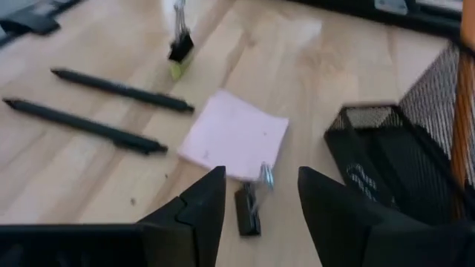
In the image, to point at the small black binder clip @ (248,201), up or down for the end effector?
=> down
Please estimate how far the small black binder clip @ (248,201) lies ahead of the gripper tips along its pointing axis. [m]
=> 0.037
left/right distance from the fingertips to the small black binder clip @ (248,201)
[m]
=> left 0.004
